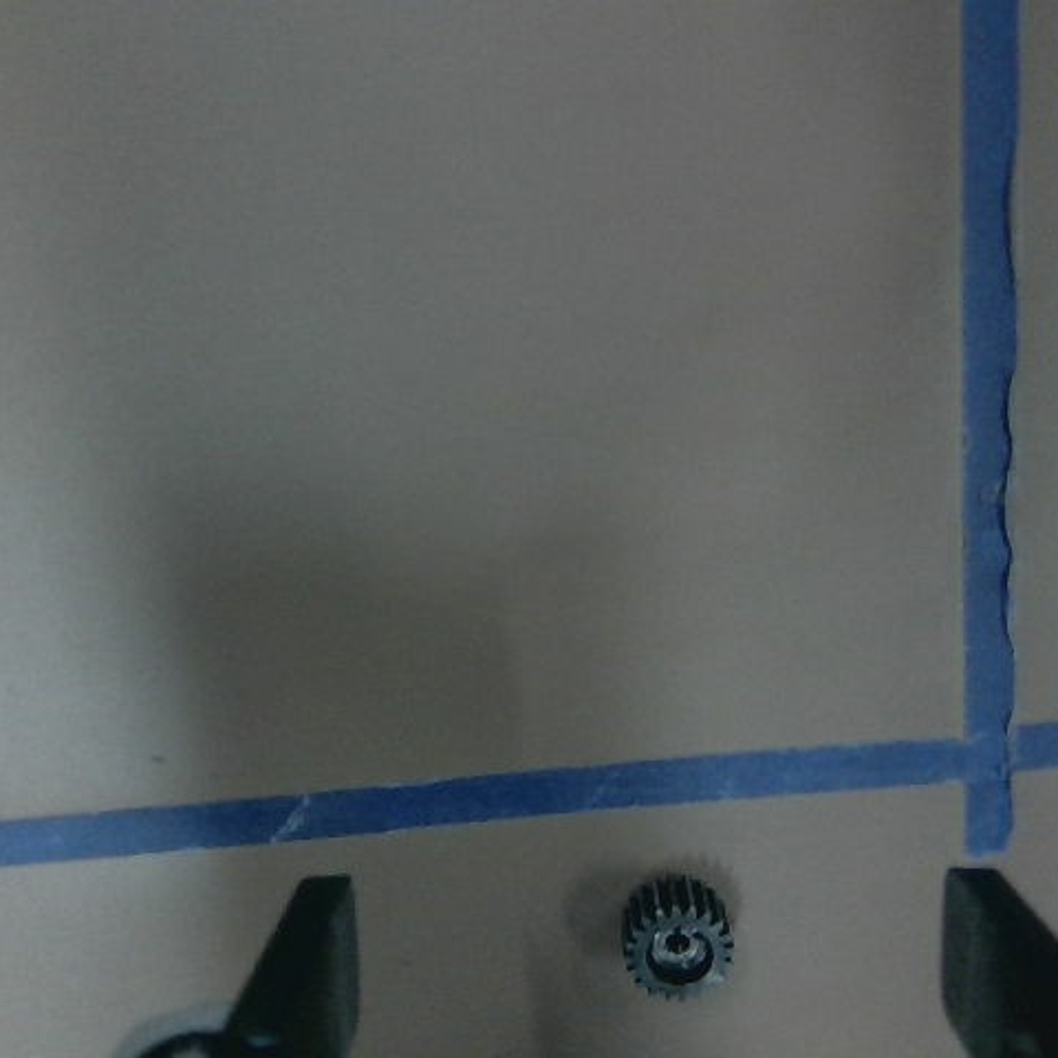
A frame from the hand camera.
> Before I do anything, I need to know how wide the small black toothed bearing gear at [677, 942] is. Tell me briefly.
About 2.2 centimetres.
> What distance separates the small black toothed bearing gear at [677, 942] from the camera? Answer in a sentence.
The camera is 20.8 centimetres from the small black toothed bearing gear at [677, 942].
